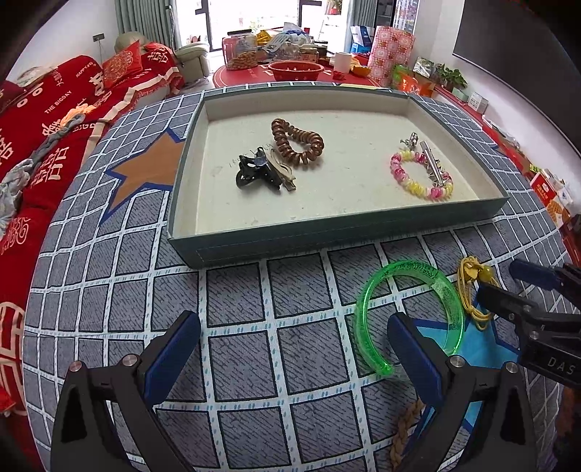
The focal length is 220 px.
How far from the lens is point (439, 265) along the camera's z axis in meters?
0.138

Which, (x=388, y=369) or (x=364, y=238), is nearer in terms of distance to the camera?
(x=388, y=369)

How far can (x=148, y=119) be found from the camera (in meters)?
0.265

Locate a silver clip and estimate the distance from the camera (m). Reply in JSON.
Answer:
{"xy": [430, 162], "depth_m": 0.181}

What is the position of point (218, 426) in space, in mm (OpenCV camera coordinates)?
(-40, 94, 86)

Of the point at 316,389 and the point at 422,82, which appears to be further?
the point at 422,82

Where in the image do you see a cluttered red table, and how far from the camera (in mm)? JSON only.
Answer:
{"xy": [248, 76], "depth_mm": 685}

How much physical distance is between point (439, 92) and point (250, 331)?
2.375 meters

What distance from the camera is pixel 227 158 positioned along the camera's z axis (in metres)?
0.188

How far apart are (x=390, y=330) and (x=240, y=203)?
0.129 meters

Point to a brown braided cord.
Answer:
(403, 432)

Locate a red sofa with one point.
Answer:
(47, 120)

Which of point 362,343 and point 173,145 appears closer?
point 362,343

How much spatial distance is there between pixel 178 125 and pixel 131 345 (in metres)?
0.266

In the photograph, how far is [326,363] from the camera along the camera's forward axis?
0.107 m

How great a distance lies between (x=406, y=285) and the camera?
0.131 m

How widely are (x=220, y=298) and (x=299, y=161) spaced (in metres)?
0.128

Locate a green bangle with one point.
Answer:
(410, 316)

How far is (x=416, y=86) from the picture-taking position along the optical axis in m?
1.450

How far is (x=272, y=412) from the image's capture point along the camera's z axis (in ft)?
0.304

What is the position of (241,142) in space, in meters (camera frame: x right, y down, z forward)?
(-0.052, -0.106, 0.202)

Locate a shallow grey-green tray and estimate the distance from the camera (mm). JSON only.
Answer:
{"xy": [327, 241], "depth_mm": 136}

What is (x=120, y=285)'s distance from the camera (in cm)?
12.4
